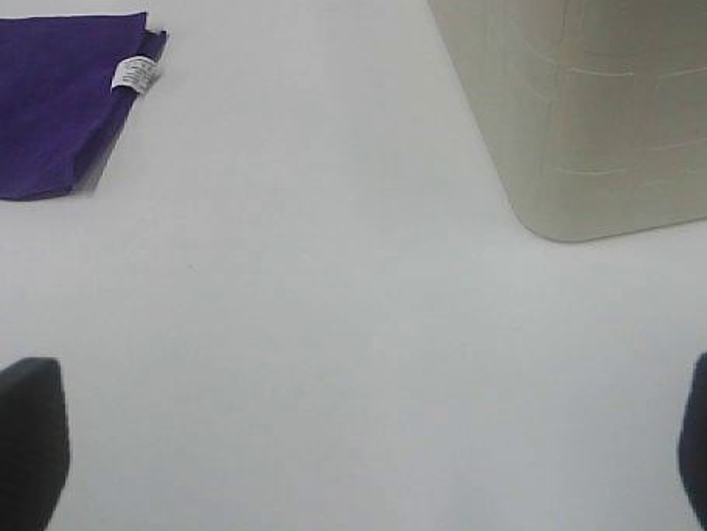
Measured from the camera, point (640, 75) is 12.7 inches away.
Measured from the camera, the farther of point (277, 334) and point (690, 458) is point (277, 334).
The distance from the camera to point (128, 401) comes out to 15.4 inches.
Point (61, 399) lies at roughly 4.7 inches from the camera.
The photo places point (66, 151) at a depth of 19.0 inches.
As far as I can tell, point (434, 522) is 13.8 inches from the camera.
